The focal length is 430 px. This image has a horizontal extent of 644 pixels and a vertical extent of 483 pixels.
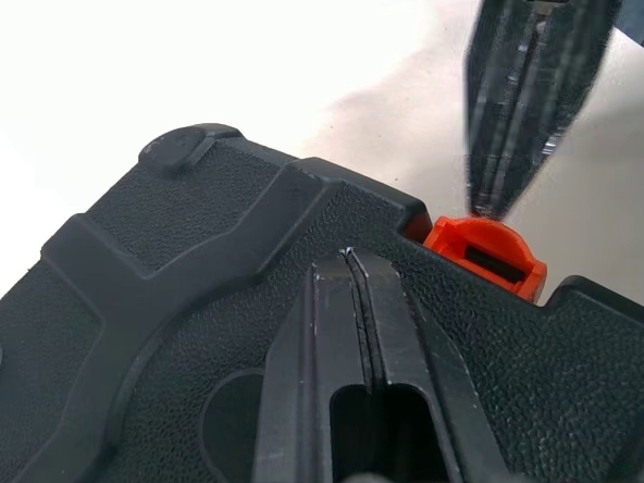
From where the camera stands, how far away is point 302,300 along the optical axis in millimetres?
74

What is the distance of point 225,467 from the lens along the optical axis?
94mm

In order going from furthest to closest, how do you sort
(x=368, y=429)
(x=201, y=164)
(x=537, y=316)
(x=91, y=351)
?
1. (x=201, y=164)
2. (x=91, y=351)
3. (x=537, y=316)
4. (x=368, y=429)

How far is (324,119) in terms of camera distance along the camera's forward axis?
0.649 ft

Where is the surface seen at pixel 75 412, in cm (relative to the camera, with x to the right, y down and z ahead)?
(-6.4, 4.5, 10.9)

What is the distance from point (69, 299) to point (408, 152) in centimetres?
13.4

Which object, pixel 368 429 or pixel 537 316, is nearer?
pixel 368 429

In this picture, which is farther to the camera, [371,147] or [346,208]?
[371,147]

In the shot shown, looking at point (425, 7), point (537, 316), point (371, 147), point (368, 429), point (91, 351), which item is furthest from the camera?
point (425, 7)

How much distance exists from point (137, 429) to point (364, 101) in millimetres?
160

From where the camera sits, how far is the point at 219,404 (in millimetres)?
100

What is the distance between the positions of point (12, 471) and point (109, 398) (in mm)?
34

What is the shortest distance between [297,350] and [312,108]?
0.160 m

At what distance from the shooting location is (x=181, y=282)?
0.392ft

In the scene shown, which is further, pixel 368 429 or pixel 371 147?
pixel 371 147

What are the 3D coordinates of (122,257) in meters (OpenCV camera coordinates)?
(-0.063, 0.005, 0.135)

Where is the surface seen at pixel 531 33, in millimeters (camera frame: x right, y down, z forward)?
(48, -48, 100)

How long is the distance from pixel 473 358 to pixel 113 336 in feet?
0.307

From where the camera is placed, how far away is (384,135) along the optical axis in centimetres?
18.4

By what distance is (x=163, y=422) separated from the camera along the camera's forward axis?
3.99 inches

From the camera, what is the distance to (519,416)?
0.281 feet

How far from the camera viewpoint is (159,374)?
0.107 metres
